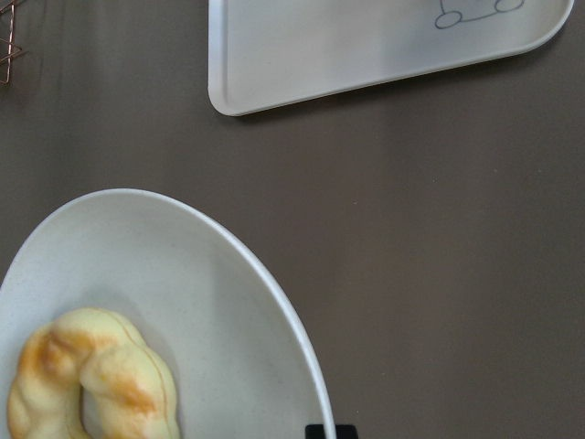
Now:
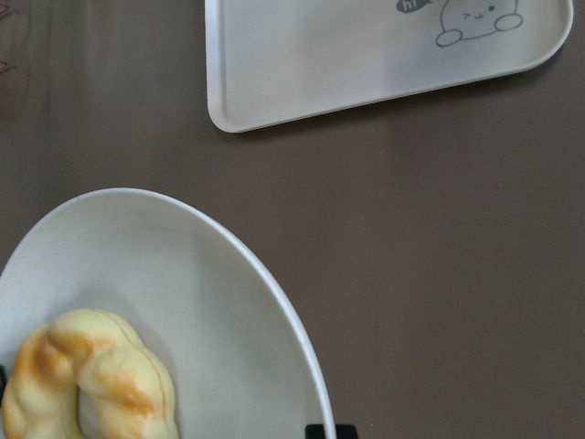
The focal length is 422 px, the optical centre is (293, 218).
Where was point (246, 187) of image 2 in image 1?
[244, 170]
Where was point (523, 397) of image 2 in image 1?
[511, 387]
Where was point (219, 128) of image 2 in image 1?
[219, 111]
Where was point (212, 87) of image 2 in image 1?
[214, 70]
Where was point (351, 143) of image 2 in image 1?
[348, 126]
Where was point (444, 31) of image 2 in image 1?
[444, 13]
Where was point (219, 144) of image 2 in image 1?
[220, 128]
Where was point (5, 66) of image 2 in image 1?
[20, 51]
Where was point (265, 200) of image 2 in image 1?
[262, 184]
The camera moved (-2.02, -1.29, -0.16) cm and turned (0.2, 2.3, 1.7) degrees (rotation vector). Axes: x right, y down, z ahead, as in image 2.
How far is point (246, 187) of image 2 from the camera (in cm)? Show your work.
Same point in image 1: (244, 170)
Lens distortion: small
Without the rotation = (244, 170) rotated by (-0.2, -2.3, -1.7) degrees = (225, 173)
Parallax in x = 225 - 246 = -21 px
Pixels from centre = 225 - 293 = -68 px
Depth = (focal length * move right - pixels from centre * move ahead) / parallax = (422 * (-2.02) - (-68) * (-0.16)) / (-21) = (-852.44 - 10.88) / (-21) = -863.32 / (-21) = 41.1 cm
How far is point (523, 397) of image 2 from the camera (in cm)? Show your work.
Same point in image 1: (511, 387)
Lens distortion: small
Without the rotation = (511, 387) rotated by (-0.2, -2.3, -1.7) degrees = (495, 379)
Parallax in x = 495 - 523 = -28 px
Pixels from centre = 495 - 293 = 202 px
Depth = (focal length * move right - pixels from centre * move ahead) / parallax = (422 * (-2.02) - 202 * (-0.16)) / (-28) = (-852.44 - (-32.32)) / (-28) = -820.12 / (-28) = 29.3 cm
